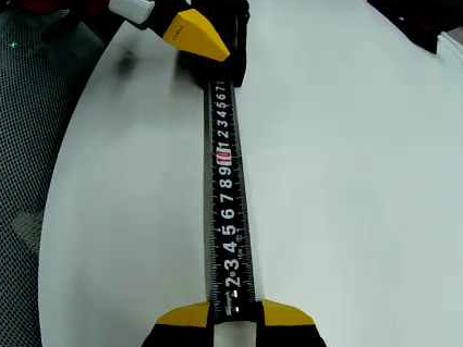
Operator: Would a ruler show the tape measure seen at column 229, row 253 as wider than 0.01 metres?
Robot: yes
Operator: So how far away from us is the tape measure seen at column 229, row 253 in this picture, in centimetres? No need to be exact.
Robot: about 12 centimetres
